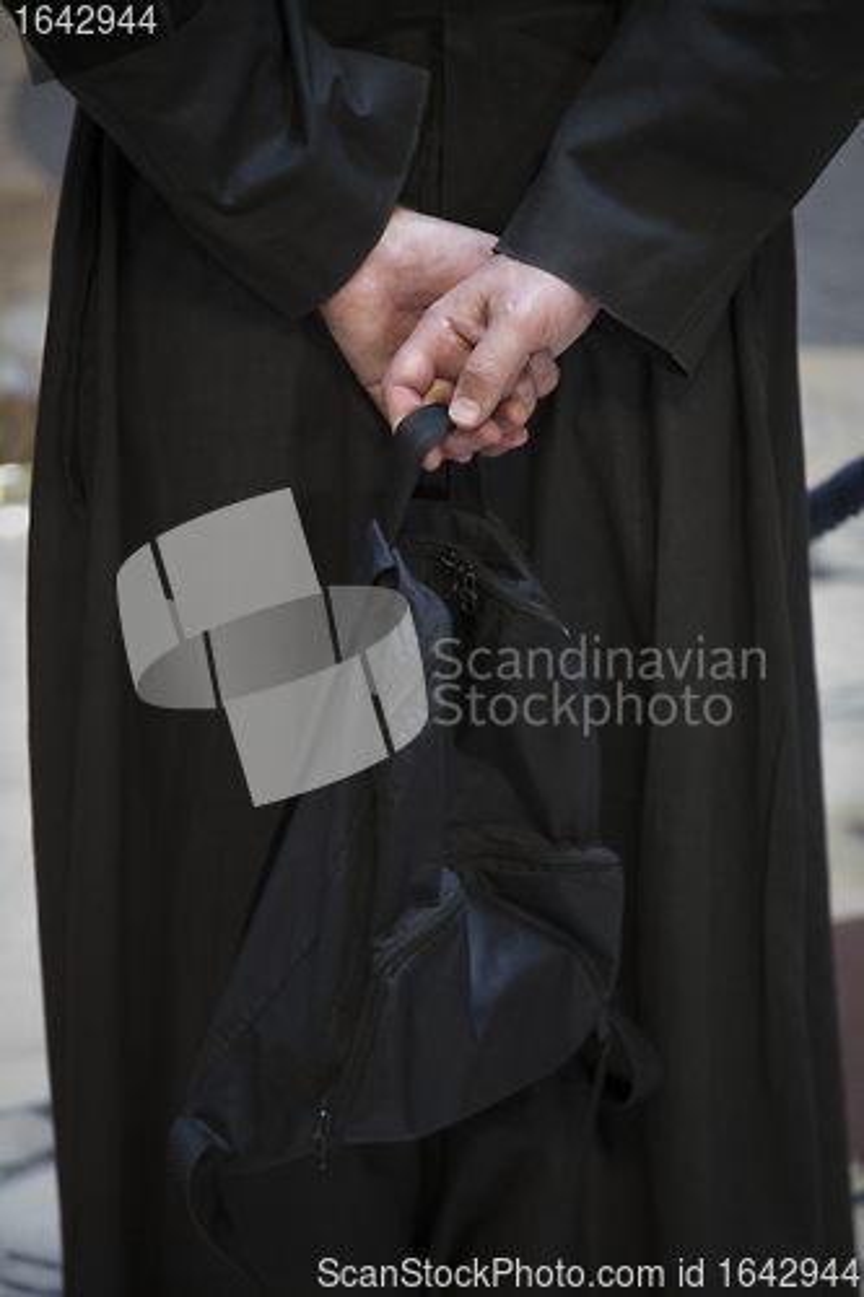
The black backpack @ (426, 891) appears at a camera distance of 79.2 centimetres.
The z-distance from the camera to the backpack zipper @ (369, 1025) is 77.8 centimetres.
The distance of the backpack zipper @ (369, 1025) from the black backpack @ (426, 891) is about 7.1 centimetres.
